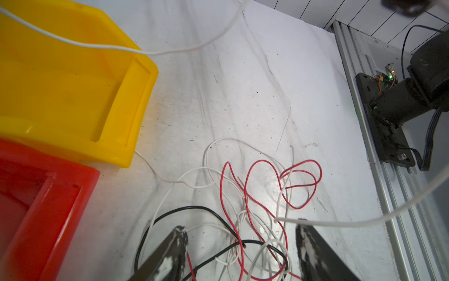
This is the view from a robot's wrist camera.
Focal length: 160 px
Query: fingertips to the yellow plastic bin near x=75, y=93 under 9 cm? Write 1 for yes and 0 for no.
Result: 0
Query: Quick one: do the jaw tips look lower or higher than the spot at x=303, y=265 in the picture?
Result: higher
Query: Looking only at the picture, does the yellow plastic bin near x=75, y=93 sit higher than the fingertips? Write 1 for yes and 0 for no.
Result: 1
